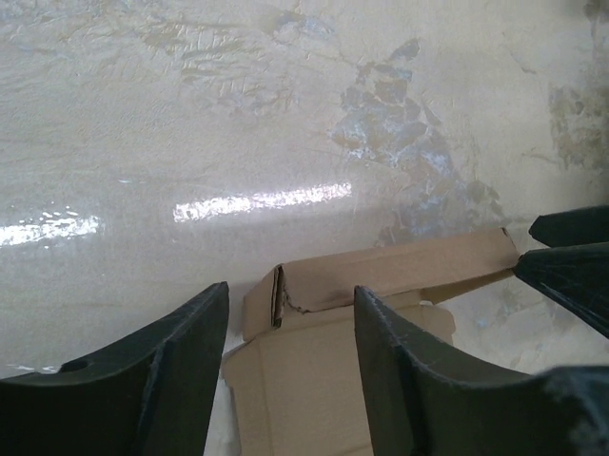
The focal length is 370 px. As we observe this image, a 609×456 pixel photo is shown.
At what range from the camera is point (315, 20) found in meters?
0.258

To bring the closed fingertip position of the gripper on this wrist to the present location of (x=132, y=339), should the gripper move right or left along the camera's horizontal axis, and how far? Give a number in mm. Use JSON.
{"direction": "left", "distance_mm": 35}

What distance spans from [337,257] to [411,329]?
2.64 inches

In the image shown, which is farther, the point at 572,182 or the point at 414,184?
the point at 572,182

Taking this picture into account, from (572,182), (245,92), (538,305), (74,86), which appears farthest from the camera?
(572,182)

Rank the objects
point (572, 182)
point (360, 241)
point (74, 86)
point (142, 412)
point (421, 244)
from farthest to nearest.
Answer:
point (572, 182) → point (360, 241) → point (74, 86) → point (421, 244) → point (142, 412)

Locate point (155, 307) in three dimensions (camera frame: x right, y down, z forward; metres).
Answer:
(-0.087, 0.043, 0.206)

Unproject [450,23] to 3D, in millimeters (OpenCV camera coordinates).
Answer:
(116, -172, 304)

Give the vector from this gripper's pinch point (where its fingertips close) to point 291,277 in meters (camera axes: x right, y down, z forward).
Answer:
(0.000, -0.005, 0.004)

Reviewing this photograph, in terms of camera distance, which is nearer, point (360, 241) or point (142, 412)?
point (142, 412)

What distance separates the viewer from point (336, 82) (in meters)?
0.260

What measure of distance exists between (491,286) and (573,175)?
147 millimetres

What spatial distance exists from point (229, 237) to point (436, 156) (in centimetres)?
17.0

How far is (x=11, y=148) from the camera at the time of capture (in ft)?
0.616

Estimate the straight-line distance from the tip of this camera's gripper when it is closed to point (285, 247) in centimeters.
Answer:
9.0

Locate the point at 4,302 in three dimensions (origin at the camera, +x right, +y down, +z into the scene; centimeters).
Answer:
(-15.2, 3.5, 18.1)

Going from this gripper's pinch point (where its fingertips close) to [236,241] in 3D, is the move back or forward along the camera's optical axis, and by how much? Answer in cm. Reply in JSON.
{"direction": "forward", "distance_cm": 7.7}

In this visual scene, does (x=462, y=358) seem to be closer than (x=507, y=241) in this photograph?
Yes

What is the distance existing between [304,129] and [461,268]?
0.446 ft

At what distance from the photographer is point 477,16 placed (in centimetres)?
31.5

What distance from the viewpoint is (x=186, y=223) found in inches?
8.50

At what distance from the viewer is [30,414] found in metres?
0.047

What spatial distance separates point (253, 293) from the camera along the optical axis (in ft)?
0.672

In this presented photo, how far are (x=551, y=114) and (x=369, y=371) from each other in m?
0.341

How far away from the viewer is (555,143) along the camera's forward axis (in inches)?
13.30

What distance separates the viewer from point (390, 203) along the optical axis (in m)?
0.268

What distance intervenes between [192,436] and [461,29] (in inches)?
13.54
